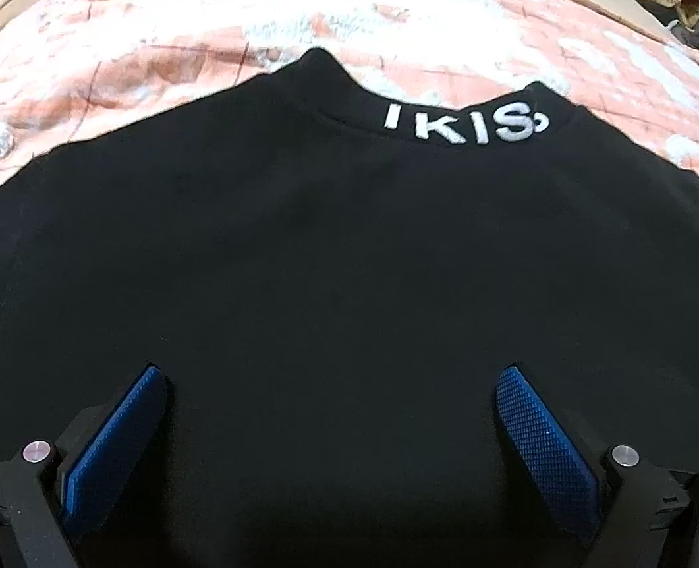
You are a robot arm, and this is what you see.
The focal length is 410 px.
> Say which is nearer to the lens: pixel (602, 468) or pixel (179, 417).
Pixel (602, 468).
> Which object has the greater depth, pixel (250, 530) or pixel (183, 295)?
Pixel (183, 295).
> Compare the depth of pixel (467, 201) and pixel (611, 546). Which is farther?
Pixel (467, 201).
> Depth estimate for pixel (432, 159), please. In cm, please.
15.8 cm.
